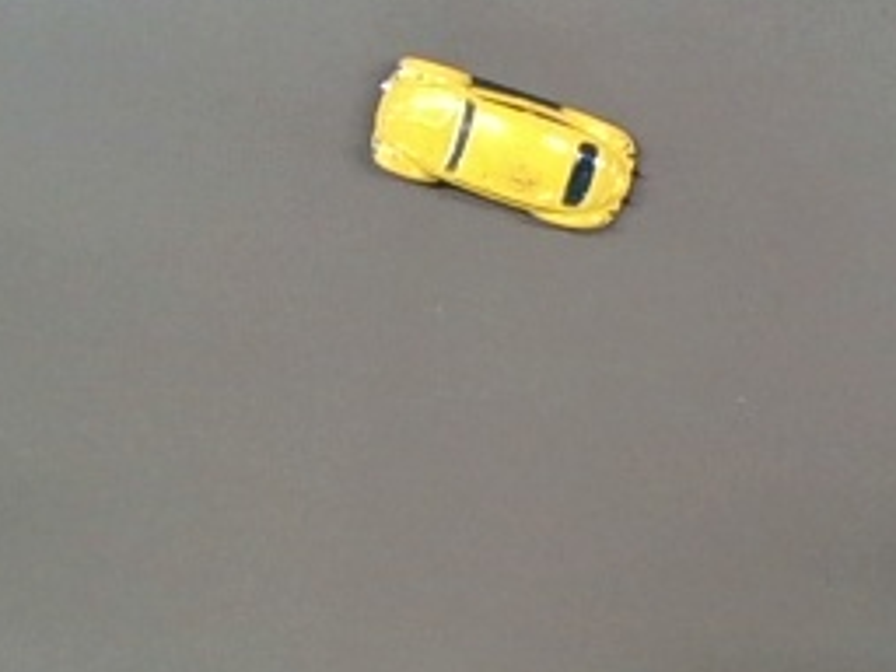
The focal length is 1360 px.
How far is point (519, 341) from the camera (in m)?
0.582
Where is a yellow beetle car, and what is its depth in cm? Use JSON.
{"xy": [470, 134], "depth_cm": 53.8}
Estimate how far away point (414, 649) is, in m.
0.608
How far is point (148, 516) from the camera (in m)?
0.603
